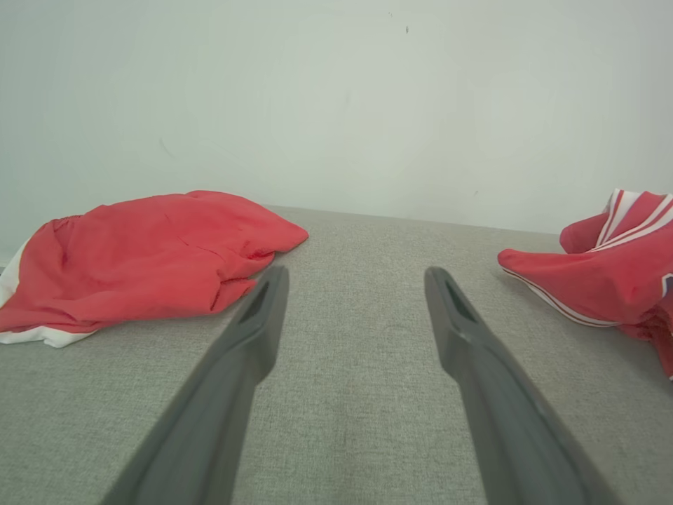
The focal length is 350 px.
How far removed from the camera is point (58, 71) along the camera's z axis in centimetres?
56.6

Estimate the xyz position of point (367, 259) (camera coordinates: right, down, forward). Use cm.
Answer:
(3.3, 0.7, 35.6)

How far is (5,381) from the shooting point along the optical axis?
22.3 cm

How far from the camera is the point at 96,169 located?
64.8 centimetres

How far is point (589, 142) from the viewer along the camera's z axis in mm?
602

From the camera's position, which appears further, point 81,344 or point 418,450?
point 81,344

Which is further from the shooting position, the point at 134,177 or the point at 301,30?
the point at 134,177

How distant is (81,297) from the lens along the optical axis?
0.887ft

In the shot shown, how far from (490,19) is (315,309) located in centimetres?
54.0

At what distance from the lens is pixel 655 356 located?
268mm

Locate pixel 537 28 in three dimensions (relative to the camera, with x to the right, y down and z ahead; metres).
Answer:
(0.320, -0.358, 0.519)

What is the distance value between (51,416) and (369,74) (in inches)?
22.64

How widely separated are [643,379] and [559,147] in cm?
49.6

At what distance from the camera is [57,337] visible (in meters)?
0.241

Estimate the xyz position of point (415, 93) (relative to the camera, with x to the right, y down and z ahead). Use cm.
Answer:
(13.4, -27.0, 57.0)

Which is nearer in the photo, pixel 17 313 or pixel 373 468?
pixel 373 468

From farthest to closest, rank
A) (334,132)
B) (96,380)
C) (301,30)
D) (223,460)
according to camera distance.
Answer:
1. (334,132)
2. (301,30)
3. (96,380)
4. (223,460)

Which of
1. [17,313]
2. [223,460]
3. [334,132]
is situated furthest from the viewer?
[334,132]

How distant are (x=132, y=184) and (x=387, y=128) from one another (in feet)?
1.621

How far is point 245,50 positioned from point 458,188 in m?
0.445

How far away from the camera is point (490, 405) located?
0.067 m

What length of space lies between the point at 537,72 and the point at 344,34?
1.071 feet

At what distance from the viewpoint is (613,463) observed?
7.76 inches
